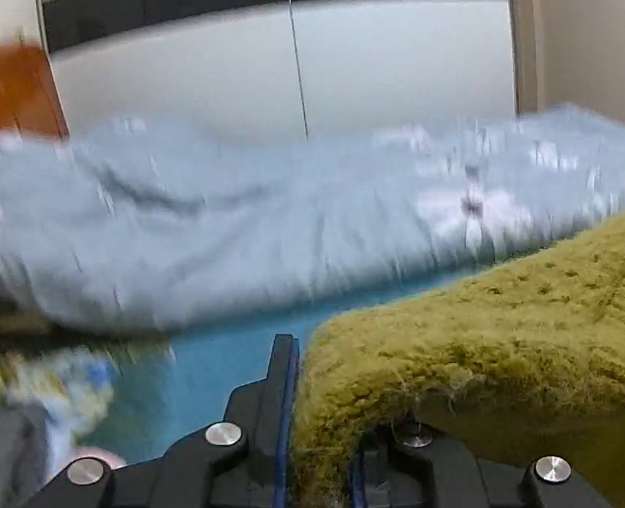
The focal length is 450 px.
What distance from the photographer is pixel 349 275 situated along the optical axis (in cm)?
71.4

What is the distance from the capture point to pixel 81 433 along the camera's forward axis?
50.2 cm

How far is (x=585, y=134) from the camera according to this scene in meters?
1.22

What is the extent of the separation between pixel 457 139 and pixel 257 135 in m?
0.89

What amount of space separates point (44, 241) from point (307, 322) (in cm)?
46.0

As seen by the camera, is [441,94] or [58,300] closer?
[58,300]

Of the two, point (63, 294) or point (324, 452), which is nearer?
point (324, 452)

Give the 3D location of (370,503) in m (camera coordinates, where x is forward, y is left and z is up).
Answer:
(0.068, -0.010, -0.043)

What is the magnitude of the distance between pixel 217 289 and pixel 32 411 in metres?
0.37

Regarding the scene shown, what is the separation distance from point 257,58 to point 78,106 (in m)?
0.81

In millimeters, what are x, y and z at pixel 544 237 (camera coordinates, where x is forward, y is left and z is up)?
(724, -415, 25)

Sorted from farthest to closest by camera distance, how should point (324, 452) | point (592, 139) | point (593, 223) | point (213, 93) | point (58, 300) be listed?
1. point (213, 93)
2. point (592, 139)
3. point (593, 223)
4. point (58, 300)
5. point (324, 452)

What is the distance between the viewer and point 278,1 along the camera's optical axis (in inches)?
64.59

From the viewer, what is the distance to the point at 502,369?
3.17 inches

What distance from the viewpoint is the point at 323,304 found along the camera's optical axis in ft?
2.35

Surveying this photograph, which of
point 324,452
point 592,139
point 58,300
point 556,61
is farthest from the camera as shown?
point 556,61

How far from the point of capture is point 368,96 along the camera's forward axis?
6.106 feet

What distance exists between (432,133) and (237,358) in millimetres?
1119

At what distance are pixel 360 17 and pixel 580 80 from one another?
2.13 meters

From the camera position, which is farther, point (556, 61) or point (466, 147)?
point (556, 61)

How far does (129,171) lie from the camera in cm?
96.2

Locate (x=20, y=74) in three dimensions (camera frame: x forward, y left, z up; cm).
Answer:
(117.4, 98.2, 58.1)

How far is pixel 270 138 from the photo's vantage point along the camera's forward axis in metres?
1.88
